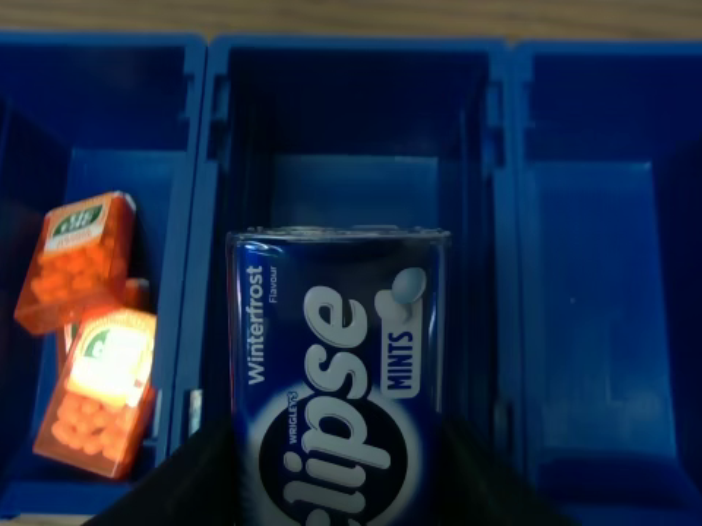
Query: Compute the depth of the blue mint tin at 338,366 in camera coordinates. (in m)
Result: 0.074
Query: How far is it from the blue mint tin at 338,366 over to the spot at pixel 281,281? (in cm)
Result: 1.6
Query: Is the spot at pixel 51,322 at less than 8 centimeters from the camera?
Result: No
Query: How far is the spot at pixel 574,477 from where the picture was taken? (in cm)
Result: 19.4
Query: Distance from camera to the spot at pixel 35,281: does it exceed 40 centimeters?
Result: No
